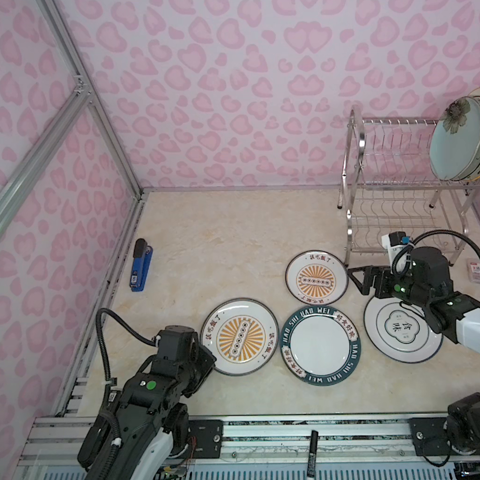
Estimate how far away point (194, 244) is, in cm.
108.7
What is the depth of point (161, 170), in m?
1.21
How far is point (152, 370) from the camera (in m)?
0.64
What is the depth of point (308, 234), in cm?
110.5
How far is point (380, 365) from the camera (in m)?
0.85
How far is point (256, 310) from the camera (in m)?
0.92
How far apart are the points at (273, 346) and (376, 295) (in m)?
0.29
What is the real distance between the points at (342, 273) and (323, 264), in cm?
5.8
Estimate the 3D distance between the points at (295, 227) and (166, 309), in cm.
45.2
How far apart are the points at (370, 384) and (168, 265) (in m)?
0.64
